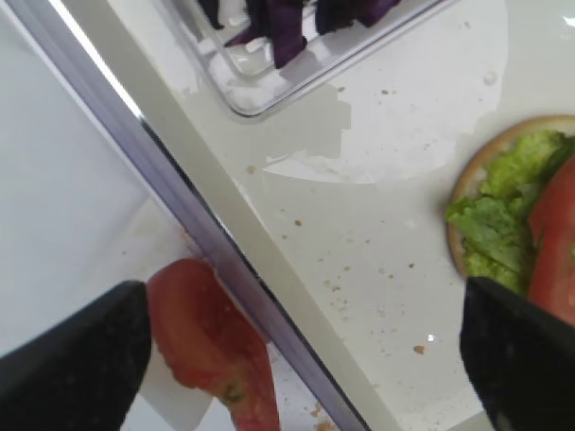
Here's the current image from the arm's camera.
the upright tomato slice at 213,351 fingertip range	0.07 m
